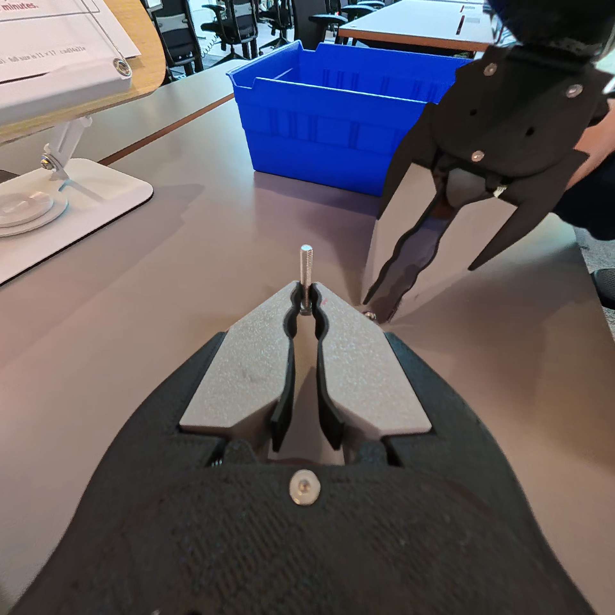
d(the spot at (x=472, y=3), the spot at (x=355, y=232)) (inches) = 154.1
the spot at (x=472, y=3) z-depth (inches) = 97.8
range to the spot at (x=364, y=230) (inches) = 11.2
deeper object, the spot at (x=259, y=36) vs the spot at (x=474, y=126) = spot at (x=259, y=36)
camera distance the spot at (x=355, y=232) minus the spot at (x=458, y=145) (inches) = 5.3
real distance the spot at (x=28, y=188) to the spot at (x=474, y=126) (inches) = 17.6
